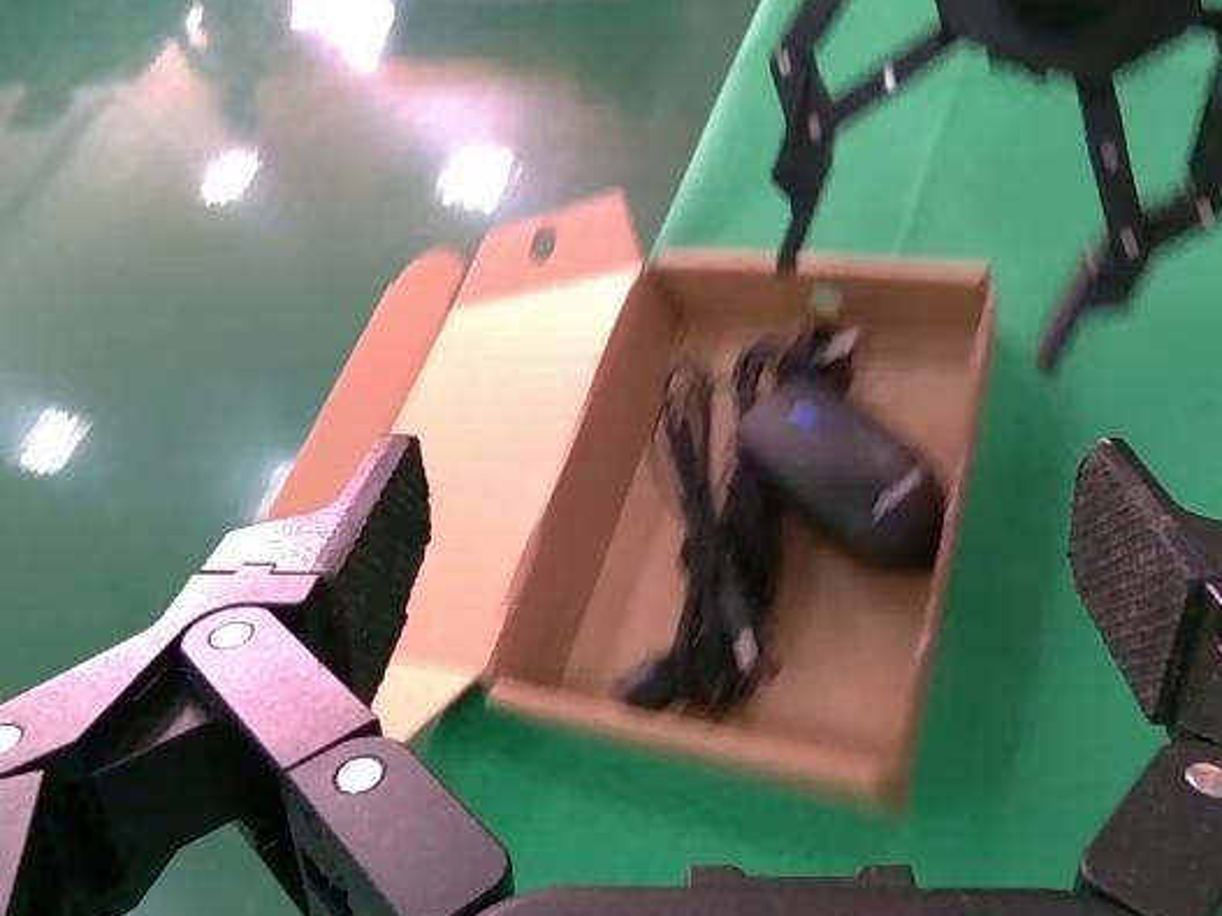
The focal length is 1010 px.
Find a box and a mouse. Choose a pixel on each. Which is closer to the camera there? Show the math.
Box: at (518, 346), depth: about 59.4 cm
Mouse: at (847, 474), depth: about 45.0 cm
Depths: 45.0 < 59.4
Closer to the camera: mouse
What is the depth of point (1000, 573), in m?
0.446
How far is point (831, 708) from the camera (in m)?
0.438
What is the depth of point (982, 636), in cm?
43.6
